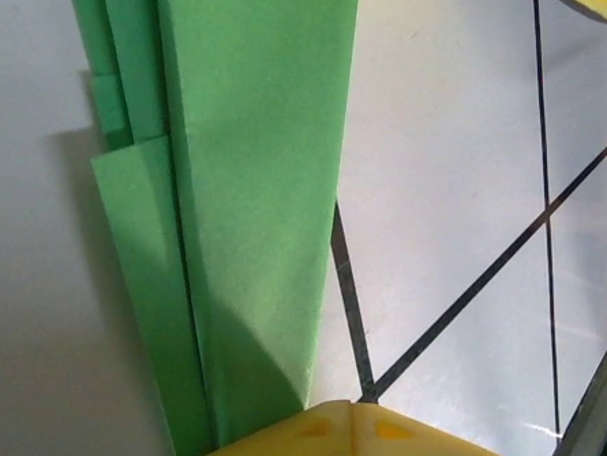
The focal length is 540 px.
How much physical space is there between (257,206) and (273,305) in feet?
0.05

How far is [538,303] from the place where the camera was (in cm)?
17.5

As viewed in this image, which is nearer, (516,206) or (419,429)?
(419,429)

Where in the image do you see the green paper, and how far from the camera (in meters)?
(261,109), 0.077 meters

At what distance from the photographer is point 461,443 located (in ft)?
0.24

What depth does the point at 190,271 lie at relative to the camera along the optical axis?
0.241 ft

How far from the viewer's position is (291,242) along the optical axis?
8.4 cm

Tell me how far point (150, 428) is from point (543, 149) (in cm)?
14.2

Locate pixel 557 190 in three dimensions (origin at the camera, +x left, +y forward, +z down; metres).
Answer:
(-0.086, 0.177, -0.013)

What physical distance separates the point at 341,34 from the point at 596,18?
0.05 metres

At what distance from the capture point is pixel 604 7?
84mm

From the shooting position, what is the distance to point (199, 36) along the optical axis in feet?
0.23

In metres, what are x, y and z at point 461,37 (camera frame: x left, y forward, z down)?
(-0.036, 0.122, -0.044)

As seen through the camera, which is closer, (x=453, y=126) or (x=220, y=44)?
(x=220, y=44)

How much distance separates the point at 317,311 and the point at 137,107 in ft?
0.14

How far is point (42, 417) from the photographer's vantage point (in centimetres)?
6.3

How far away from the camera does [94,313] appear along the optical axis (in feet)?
0.22

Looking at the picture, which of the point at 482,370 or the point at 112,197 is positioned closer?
the point at 112,197
